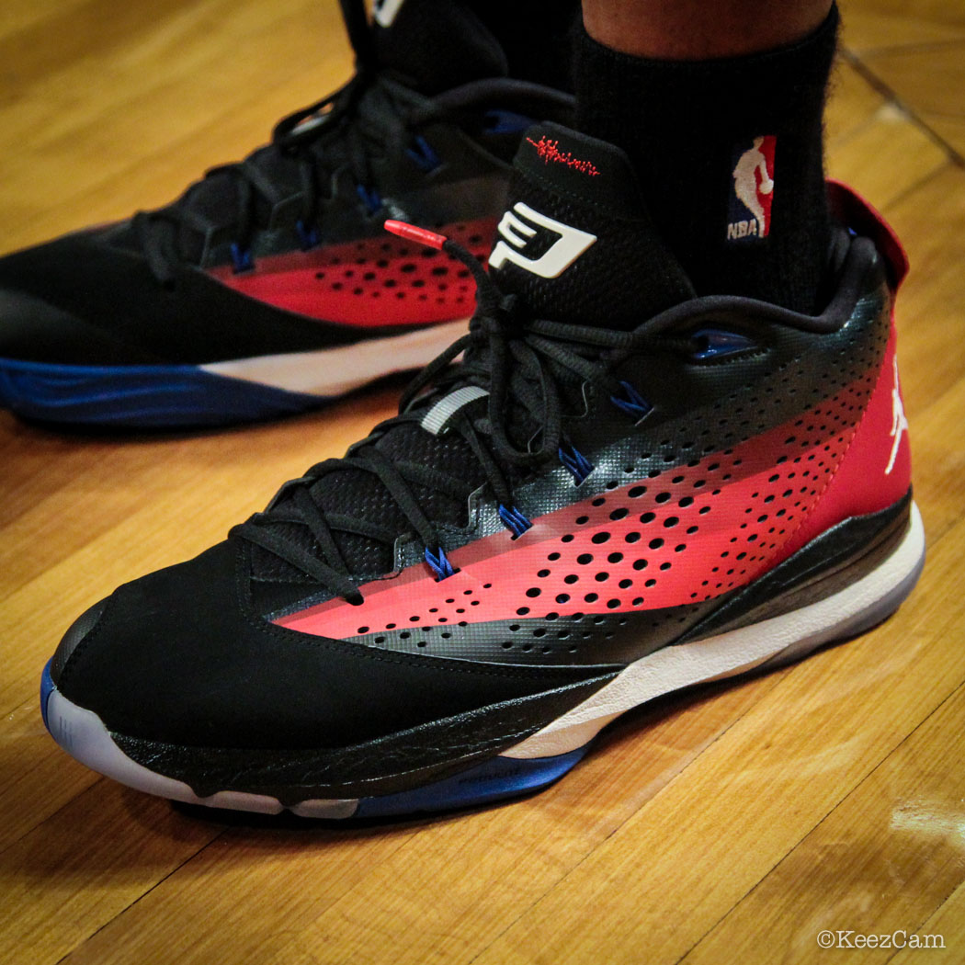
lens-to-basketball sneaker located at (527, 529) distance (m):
0.539
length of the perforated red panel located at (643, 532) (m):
0.206
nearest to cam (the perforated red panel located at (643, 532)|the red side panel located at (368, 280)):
perforated red panel
